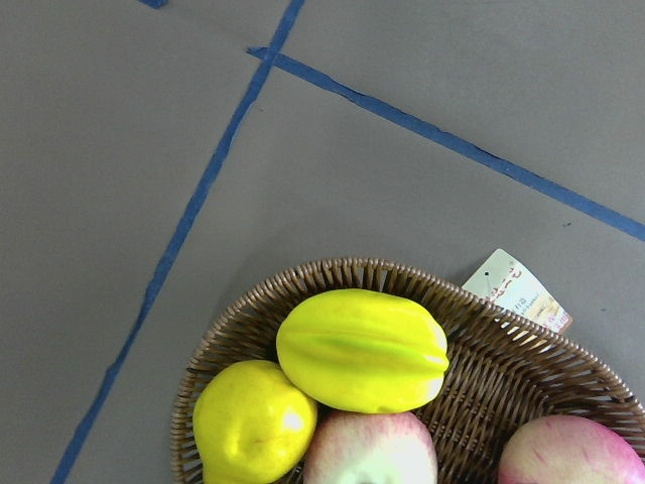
Someone wants to drag the basket at (x=516, y=372) to the starfruit. Do they drag it right or left in the picture?
[A] right
[B] left
=> B
Can you tell me if the starfruit is too wide for a gripper that opens to 170 mm?
[A] No
[B] Yes
=> A
